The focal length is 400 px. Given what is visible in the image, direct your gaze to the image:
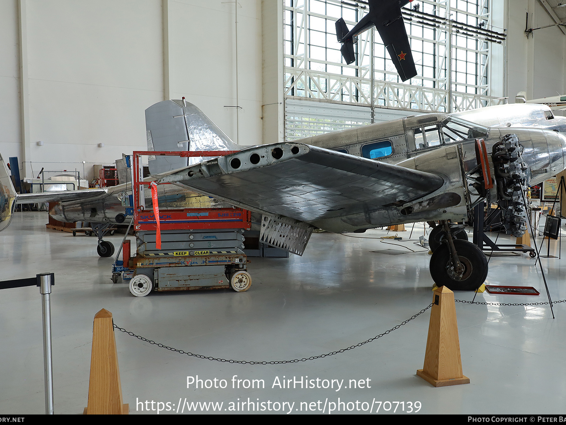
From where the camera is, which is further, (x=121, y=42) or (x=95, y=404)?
(x=121, y=42)

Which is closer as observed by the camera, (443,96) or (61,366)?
(61,366)

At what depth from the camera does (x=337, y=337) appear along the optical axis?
4370 millimetres

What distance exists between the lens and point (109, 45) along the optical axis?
19608 millimetres

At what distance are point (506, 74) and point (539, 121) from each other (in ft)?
70.7

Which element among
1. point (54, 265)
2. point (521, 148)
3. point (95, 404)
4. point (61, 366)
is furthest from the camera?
point (54, 265)

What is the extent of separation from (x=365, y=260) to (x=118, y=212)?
5885 mm

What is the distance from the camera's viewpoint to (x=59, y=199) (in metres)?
8.62

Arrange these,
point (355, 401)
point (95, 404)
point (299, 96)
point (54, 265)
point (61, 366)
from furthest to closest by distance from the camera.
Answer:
point (299, 96)
point (54, 265)
point (61, 366)
point (355, 401)
point (95, 404)

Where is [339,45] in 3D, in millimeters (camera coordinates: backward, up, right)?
(-24604, 10254, 3472)

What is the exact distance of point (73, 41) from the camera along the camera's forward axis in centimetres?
1889

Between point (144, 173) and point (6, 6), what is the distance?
383 inches

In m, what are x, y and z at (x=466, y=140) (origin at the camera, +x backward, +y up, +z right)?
(-7.08, 1.26, 3.22)

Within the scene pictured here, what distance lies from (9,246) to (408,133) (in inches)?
440

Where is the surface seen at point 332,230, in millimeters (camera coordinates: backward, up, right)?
(-6807, -300, 842)

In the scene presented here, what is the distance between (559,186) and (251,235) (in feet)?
24.7

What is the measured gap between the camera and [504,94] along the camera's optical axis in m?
29.3

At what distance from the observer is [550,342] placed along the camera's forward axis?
13.6ft

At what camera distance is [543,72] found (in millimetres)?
31847

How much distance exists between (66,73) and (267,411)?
20.6 metres

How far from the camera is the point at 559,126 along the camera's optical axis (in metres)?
11.5

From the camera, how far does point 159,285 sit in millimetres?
6143

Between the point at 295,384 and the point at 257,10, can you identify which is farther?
the point at 257,10
